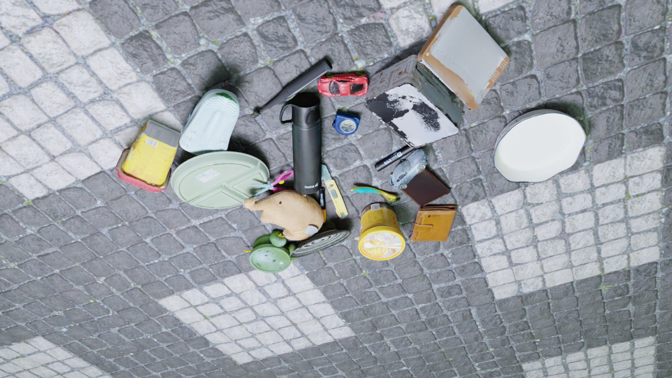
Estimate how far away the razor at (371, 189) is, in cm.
122.6
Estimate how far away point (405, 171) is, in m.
1.13
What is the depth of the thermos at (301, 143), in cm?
108.8
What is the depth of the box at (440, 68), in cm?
96.1
